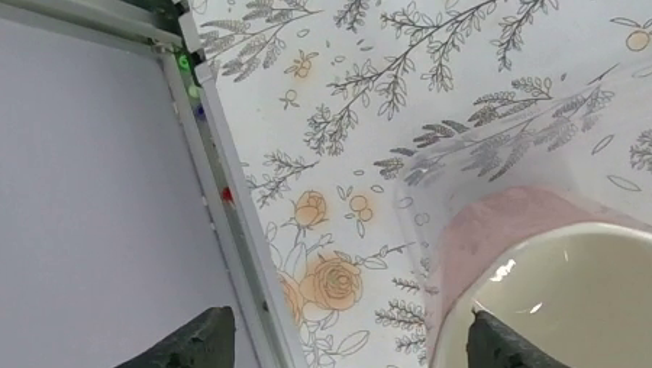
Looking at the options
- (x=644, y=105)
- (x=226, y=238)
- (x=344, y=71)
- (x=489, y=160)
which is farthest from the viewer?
(x=226, y=238)

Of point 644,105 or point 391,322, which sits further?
point 391,322

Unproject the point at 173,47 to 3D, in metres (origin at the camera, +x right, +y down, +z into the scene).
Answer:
(-0.091, -0.081, 0.389)

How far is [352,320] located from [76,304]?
5.03 inches

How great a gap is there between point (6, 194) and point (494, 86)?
0.699ft

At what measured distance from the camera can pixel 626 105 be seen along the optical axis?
10.08 inches

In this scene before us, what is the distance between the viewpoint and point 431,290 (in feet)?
0.943

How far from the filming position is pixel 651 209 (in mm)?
252

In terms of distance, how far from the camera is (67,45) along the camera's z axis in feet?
1.090

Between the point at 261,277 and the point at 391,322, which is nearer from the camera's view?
the point at 391,322

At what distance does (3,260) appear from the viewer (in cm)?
25.2

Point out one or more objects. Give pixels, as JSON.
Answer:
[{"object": "pink mug", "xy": [588, 326]}]

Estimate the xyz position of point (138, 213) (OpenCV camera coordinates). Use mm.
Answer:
(-98, 16, 331)

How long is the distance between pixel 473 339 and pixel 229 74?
23.1 cm

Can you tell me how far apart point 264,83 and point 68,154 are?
0.100 m

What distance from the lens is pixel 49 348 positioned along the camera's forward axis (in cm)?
25.4

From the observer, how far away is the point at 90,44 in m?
0.348

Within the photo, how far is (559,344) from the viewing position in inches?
8.34
